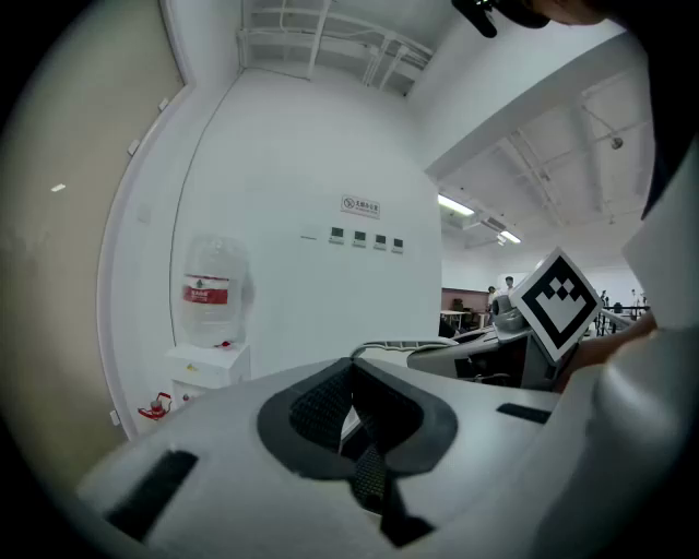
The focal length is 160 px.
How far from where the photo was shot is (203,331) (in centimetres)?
48.0

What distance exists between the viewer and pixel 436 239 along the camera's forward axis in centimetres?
109.7

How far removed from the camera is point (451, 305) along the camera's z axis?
3.83 meters

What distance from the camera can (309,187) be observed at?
0.86 meters

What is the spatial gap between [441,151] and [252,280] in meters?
1.52

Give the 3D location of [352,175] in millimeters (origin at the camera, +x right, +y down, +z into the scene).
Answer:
(25, -656, 936)

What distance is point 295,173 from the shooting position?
0.84 metres

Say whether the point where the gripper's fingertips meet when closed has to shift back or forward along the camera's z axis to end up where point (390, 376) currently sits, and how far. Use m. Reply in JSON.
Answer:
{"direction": "back", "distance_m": 0.029}

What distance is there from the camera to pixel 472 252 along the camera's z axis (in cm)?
390.4

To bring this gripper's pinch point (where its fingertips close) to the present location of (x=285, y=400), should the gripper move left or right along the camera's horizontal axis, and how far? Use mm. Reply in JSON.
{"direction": "left", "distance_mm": 34}

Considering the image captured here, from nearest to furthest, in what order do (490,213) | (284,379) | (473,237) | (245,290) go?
(284,379) < (245,290) < (490,213) < (473,237)

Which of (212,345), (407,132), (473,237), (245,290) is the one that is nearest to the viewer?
(212,345)

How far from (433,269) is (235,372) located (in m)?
1.25

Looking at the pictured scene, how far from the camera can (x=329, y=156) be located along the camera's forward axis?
0.90m

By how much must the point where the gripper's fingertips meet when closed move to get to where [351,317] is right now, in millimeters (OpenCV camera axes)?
(8, 157, 777)

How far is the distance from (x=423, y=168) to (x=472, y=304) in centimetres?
445.7

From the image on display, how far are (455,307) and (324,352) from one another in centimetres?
423.6

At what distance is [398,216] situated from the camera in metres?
1.01

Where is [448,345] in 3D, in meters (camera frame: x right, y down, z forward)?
(0.104, 0.069, 0.148)

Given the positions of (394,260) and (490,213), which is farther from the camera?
(490,213)

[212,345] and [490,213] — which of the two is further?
[490,213]

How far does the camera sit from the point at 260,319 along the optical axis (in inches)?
29.75

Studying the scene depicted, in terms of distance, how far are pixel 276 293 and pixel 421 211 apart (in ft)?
3.54

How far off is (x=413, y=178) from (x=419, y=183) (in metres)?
0.07

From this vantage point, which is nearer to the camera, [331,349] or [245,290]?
[245,290]

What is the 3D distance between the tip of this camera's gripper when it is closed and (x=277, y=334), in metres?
0.79

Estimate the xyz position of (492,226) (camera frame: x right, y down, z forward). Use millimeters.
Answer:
(3207, -1171, 2886)
